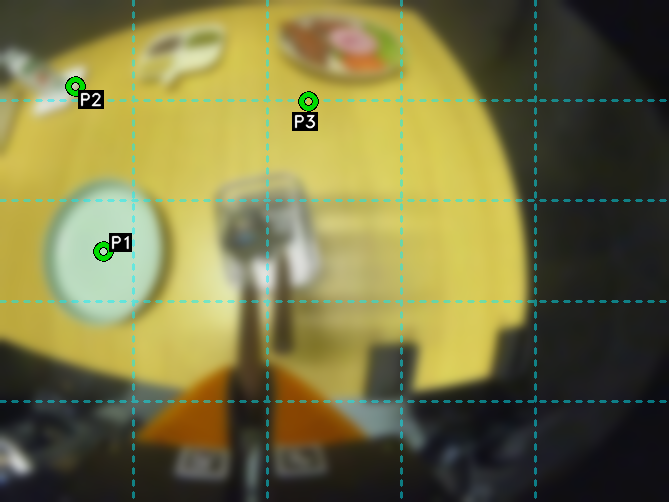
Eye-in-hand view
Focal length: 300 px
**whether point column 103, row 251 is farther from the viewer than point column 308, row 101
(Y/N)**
N

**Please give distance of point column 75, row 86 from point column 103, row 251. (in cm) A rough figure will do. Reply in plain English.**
42 centimeters

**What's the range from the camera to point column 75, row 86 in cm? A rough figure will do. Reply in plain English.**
Estimated at 32 centimeters.

